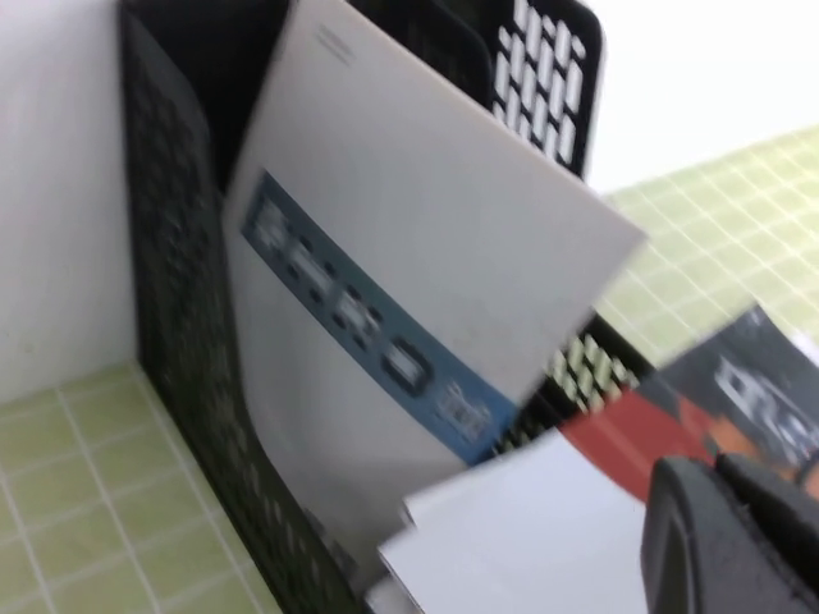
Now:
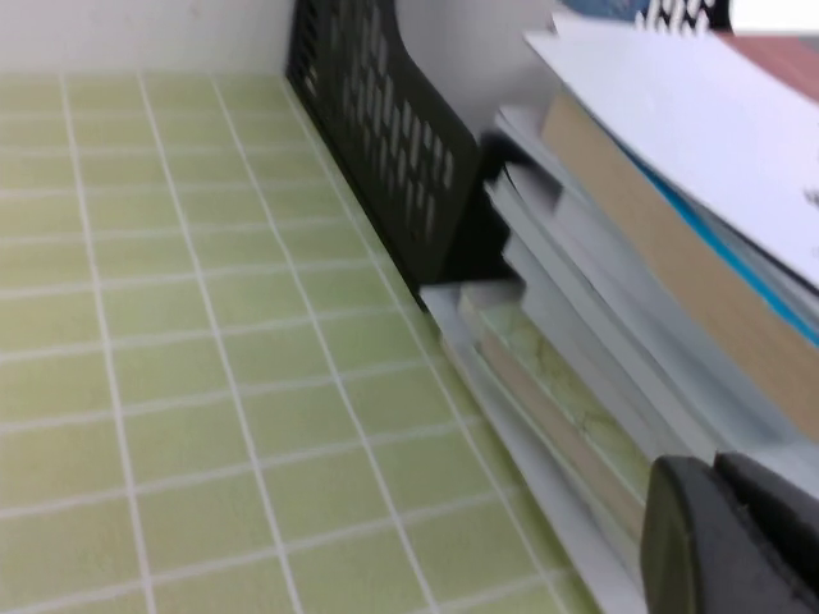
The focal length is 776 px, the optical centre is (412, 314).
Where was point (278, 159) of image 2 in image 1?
[149, 501]
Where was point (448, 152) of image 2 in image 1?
[326, 579]
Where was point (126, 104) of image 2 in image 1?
out of view
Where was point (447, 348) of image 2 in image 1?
out of view
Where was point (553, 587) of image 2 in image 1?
out of view
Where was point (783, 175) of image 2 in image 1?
out of view
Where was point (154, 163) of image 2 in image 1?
[20, 559]
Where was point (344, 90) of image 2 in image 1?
[206, 428]
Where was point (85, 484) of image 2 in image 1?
out of view
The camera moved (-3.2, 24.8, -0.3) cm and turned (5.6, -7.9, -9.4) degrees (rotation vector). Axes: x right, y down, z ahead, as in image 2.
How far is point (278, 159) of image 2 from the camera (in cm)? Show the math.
Match in image 1: (149, 501)
Lens distortion: small
Without the rotation = (149, 501) rotated by (-5.6, 7.9, 9.4) degrees = (226, 537)
Parallax in y = 537 − 159 = 378 px
Pixels from centre = 537 − 314 = 223 px
Depth = (focal length × move down − pixels from centre × move ahead) ÷ parallax = (776 × 24.8 − 223 × (-0.3)) ÷ 378 = (19244.8 − (-66.9)) ÷ 378 = 19311.7 ÷ 378 = 51.1 cm
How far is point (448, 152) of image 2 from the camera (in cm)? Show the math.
Match in image 1: (326, 579)
Lens distortion: small
Without the rotation = (326, 579) rotated by (-5.6, 7.9, 9.4) degrees = (382, 654)
Parallax in y = 654 − 152 = 502 px
Pixels from centre = 654 − 314 = 340 px
Depth = (focal length × move down − pixels from centre × move ahead) ÷ parallax = (776 × 24.8 − 340 × (-0.3)) ÷ 502 = (19244.8 − (-102)) ÷ 502 = 19346.8 ÷ 502 = 38.5 cm
